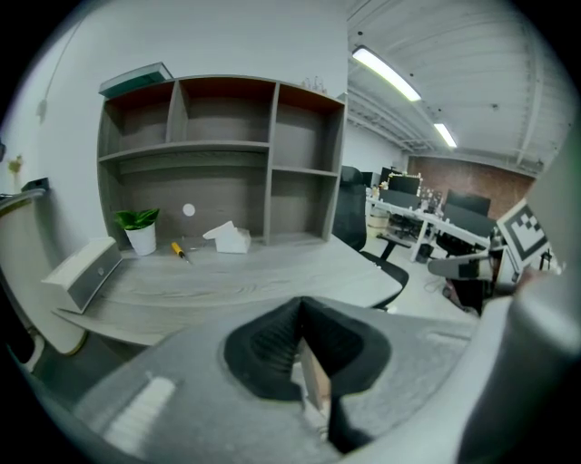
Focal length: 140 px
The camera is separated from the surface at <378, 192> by 255.0 centimeters.
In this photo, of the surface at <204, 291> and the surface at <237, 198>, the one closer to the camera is the surface at <204, 291>.
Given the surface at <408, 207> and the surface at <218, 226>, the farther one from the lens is the surface at <408, 207>.
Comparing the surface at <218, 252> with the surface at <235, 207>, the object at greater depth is the surface at <235, 207>.
